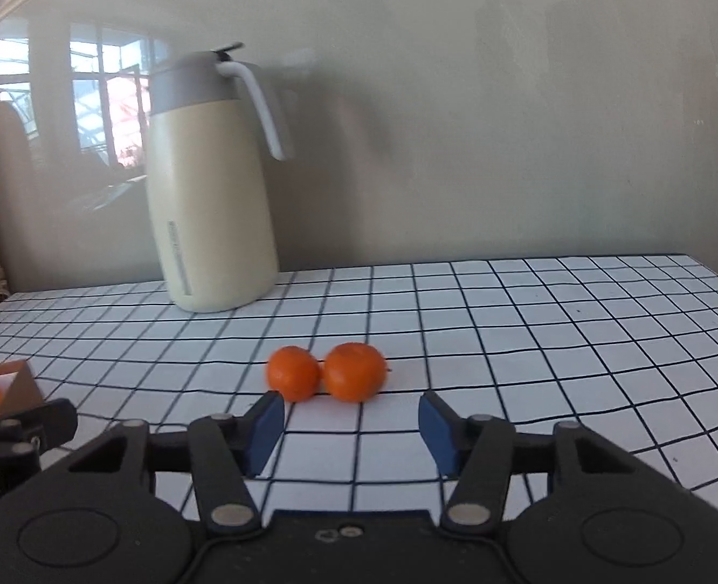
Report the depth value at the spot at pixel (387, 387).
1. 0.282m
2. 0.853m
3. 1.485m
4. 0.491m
1
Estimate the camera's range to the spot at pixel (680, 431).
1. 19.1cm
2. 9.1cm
1
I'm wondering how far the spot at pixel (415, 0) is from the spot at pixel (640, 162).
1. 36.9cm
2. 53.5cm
1
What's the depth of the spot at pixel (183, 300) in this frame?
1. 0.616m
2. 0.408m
2
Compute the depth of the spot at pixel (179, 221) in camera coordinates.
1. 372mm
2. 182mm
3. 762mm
1
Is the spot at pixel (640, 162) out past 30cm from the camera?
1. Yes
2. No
1
